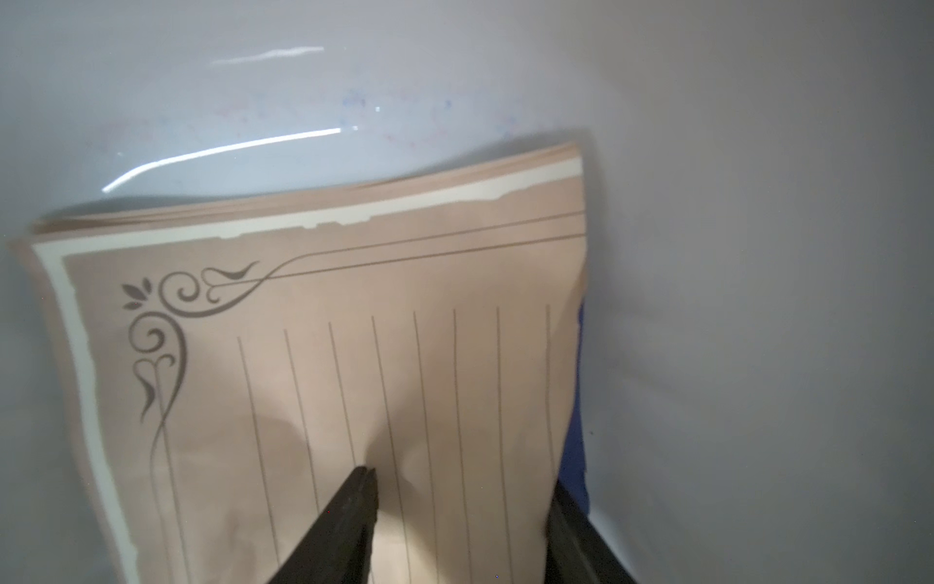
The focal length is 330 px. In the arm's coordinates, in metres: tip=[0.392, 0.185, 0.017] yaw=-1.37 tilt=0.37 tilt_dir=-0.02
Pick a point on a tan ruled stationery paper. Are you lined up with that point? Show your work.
Tan ruled stationery paper: at (283, 339)
Going straight down, the gripper lands at: (455, 482)
Offset right in the image: about -0.045 m
Offset up in the image: about 0.041 m
Image right, in the arm's axes = (cos(yaw), sin(yaw)) = (cos(-1.37), sin(-1.37)) = (0.199, -0.980)
Image up, in the arm's axes = (-sin(yaw), cos(yaw)) = (0.980, 0.199)
Move = offset right * image right + offset up * image up = -0.045 * (0.199, -0.980) + 0.041 * (0.980, 0.199) = (0.031, 0.052) m
Target = tip + move = (0.392, 0.185) + (0.031, 0.052) = (0.423, 0.237) m
Distance to move = sqrt(0.031^2 + 0.052^2) = 0.061 m
Lined up (within 0.02 m)? 0.061 >= 0.02, so no
